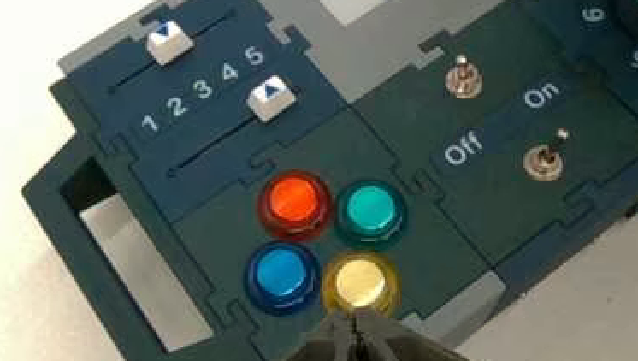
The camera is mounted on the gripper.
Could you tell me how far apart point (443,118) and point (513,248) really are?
68 mm.
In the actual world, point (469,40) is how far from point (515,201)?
85 mm.
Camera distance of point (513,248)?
314 mm.
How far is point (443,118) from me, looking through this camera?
340 mm.
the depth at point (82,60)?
363 mm.
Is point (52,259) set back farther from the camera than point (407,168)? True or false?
True.
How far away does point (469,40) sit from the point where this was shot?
358 mm.
